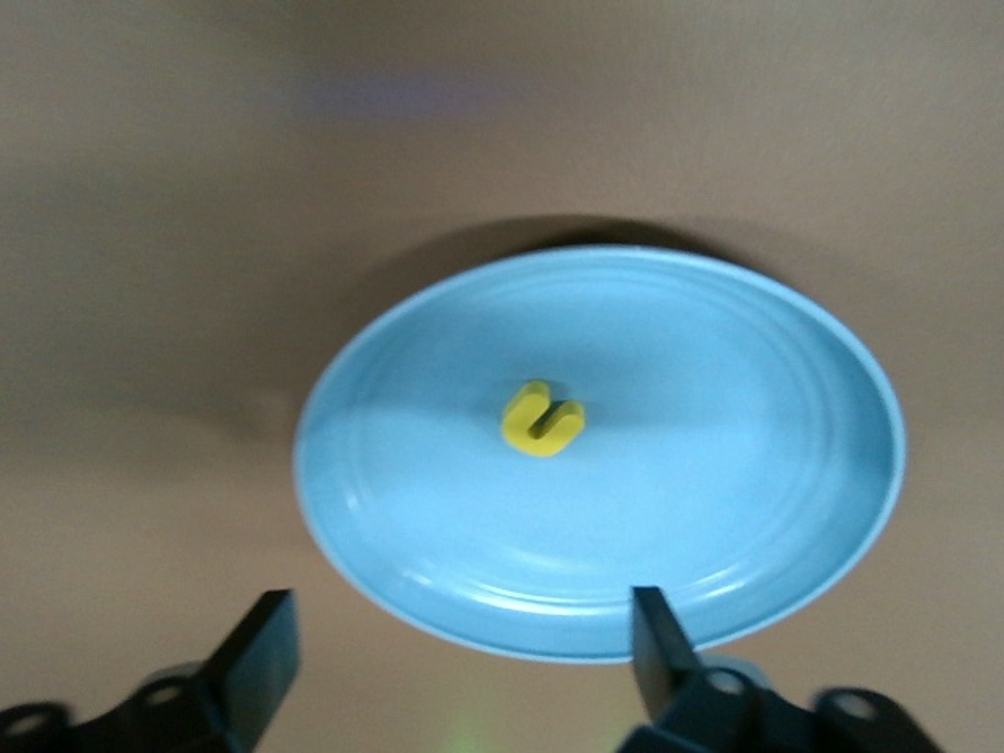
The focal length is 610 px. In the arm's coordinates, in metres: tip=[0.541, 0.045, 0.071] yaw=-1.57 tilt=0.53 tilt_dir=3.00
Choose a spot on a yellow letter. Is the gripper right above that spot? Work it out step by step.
Yellow letter: at (545, 421)
Going straight down, the gripper lands at: (487, 436)
Gap right in the image ≈ 0.020 m
Gap up in the image ≈ 0.011 m
Image right, in the arm's axes = (cos(yaw), sin(yaw)) = (cos(-1.57), sin(-1.57)) = (0.001, -1.000)
Image up, in the arm's axes = (-sin(yaw), cos(yaw)) = (1.000, 0.001)
Move = gap right * image right + gap up * image up = 0.020 * (0.001, -1.000) + 0.011 * (1.000, 0.001) = (0.011, -0.020) m
New position = tip + move = (0.541, 0.045) + (0.011, -0.020) = (0.552, 0.025) m
Length of the move = sqrt(0.011^2 + (-0.020)^2) = 0.023 m
Lined up (within 0.02 m)? 0.023 >= 0.02, so no
